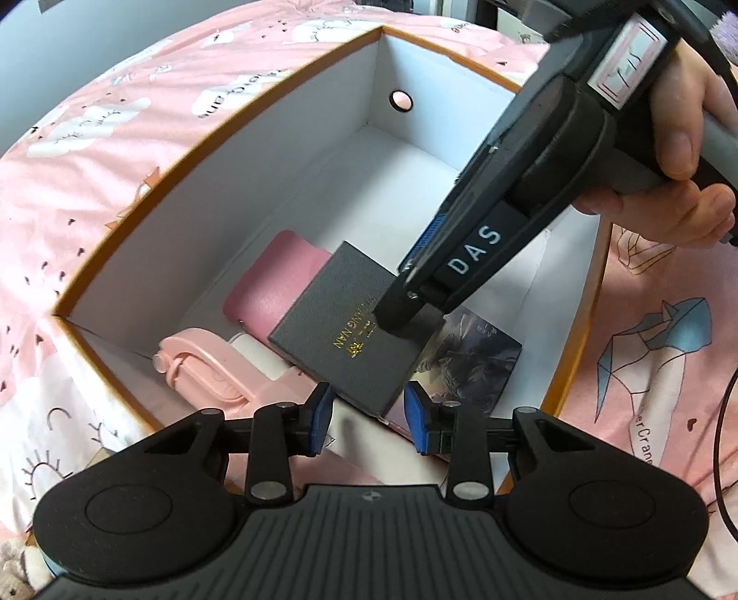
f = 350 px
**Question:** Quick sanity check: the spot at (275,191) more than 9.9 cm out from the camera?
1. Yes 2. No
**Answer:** 1.

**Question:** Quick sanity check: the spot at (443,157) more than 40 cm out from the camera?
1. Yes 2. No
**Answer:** 2.

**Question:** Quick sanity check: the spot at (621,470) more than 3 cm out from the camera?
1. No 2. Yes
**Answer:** 2.

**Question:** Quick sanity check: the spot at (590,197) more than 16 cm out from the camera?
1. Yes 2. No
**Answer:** 2.

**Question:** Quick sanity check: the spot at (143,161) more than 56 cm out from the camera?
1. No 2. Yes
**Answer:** 1.

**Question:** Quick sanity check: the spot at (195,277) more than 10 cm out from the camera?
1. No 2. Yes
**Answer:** 2.

